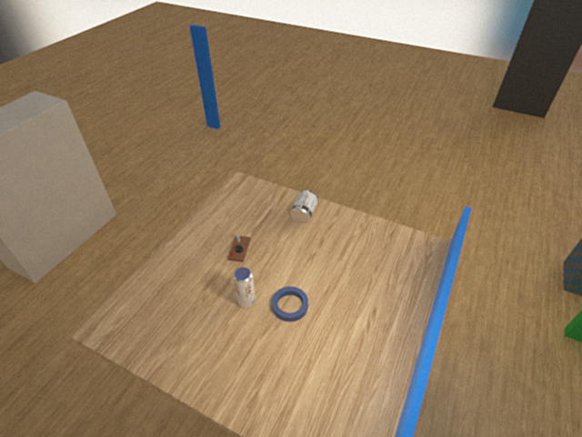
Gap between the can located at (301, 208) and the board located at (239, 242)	16.5 cm
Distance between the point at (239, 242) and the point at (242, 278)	27.3 cm
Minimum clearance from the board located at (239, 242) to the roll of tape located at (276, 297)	17.3 cm
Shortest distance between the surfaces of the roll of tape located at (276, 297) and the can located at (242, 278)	5.2 cm
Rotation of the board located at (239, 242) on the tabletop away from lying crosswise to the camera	81°
